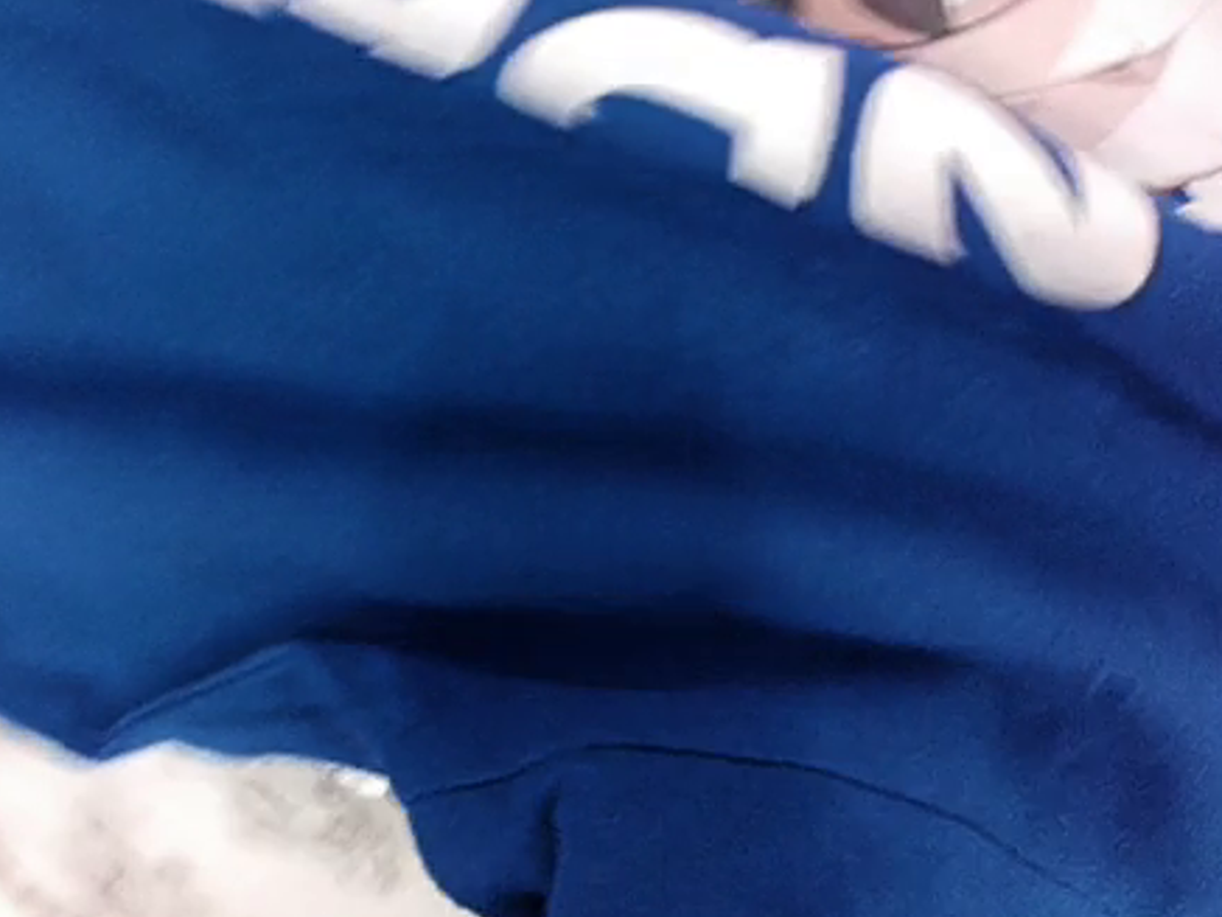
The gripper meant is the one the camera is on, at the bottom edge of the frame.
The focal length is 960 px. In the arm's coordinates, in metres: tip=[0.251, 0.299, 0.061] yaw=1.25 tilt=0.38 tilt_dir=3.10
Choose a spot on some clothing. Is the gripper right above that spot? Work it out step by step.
Clothing: pixel (861, 590)
Spot straight below the gripper: (550, 910)
Error right in the image ≈ 0.034 m
Error up in the image ≈ 0.031 m
Image right, in the arm's axes = (cos(yaw), sin(yaw)) = (cos(1.25), sin(1.25)) = (0.315, 0.949)
Image up, in the arm's axes = (-sin(yaw), cos(yaw)) = (-0.949, 0.315)
Move = error right × image right + error up × image up = 0.034 × (0.315, 0.949) + 0.031 × (-0.949, 0.315) = (-0.019, 0.042) m
New position = tip + move = (0.251, 0.299) + (-0.019, 0.042) = (0.232, 0.341) m
Length of the move = √((-0.019)² + 0.042²) = 0.046 m
Lined up (within 0.02 m)? 0.046 ≥ 0.02, so no
